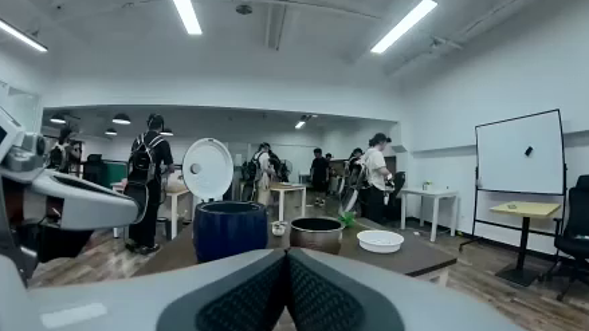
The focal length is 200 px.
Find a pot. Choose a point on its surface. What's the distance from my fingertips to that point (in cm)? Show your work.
Where the fingertips would meet: pixel (275, 244), depth ≈ 10.7 cm
Pot: pixel (309, 232), depth ≈ 69.2 cm
Ahead = object depth - fingertip depth = 69.2 - 10.7 = 58.5 cm
Right of the fingertips ≈ 8.1 cm
Down from the fingertips ≈ 24.6 cm
Distance = √(ahead² + right² + down²) = √(58.5² + 8.1² + 24.6²) = 64.0 cm
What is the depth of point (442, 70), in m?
2.875
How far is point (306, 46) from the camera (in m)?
3.660
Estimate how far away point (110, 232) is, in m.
2.207
